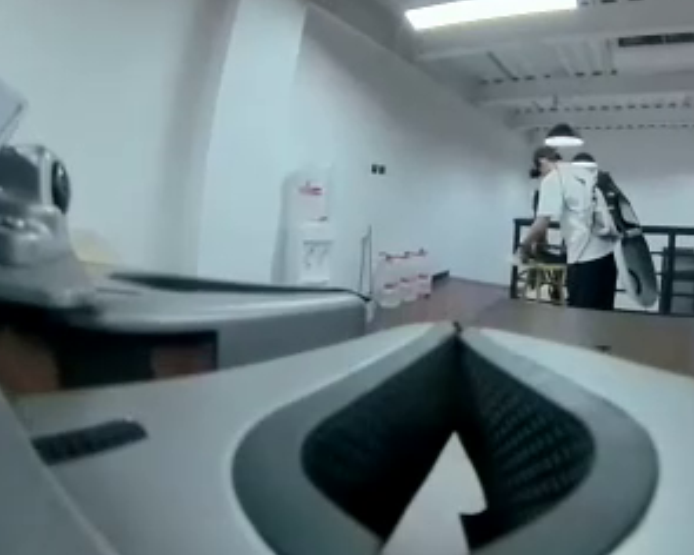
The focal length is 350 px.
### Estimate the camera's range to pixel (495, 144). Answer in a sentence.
The camera is separated from pixel (495, 144) by 520.0 cm.

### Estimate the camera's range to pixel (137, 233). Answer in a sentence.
The camera is separated from pixel (137, 233) by 222.0 cm.

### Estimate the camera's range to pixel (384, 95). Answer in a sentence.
The camera is separated from pixel (384, 95) by 330.7 cm.

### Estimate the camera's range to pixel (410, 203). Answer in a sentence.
The camera is separated from pixel (410, 203) by 400.4 cm.

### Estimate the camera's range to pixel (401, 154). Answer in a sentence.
The camera is separated from pixel (401, 154) by 370.6 cm.

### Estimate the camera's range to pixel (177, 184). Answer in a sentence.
The camera is separated from pixel (177, 184) by 228.4 cm.

